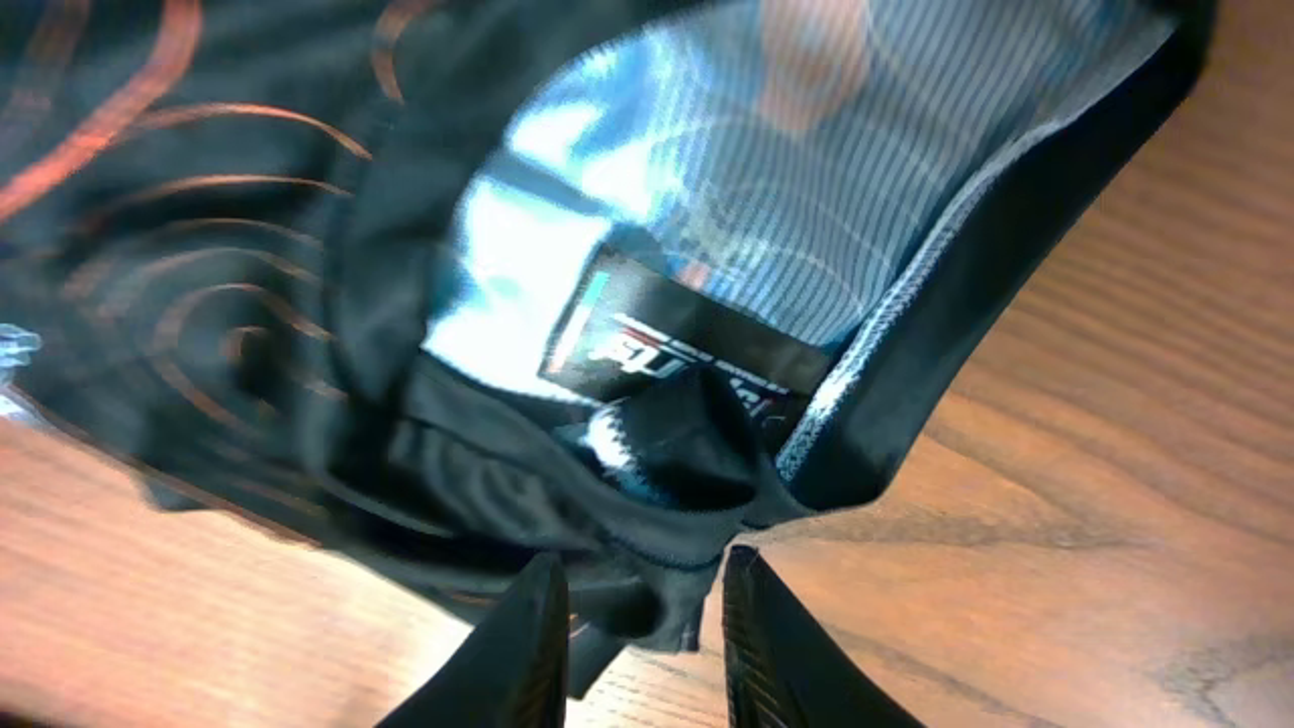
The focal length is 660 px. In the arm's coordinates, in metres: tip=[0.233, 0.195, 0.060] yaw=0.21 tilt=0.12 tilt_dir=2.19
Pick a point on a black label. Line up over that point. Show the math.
Black label: at (643, 330)
Spot straight below the gripper: (649, 486)
Offset right in the image ≈ -0.001 m
Offset up in the image ≈ 0.029 m
Image right, in the arm's axes = (cos(yaw), sin(yaw)) = (cos(0.21), sin(0.21)) = (0.978, 0.208)
Image up, in the arm's axes = (-sin(yaw), cos(yaw)) = (-0.208, 0.978)
Move = offset right × image right + offset up × image up = -0.001 × (0.978, 0.208) + 0.029 × (-0.208, 0.978) = (-0.007, 0.028) m
Target = tip + move = (0.233, 0.195) + (-0.007, 0.028) = (0.226, 0.223) m
Distance to move = √((-0.007)² + 0.028²) = 0.029 m
Lined up before the move (within 0.02 m)? 0.029 ≥ 0.02, so no
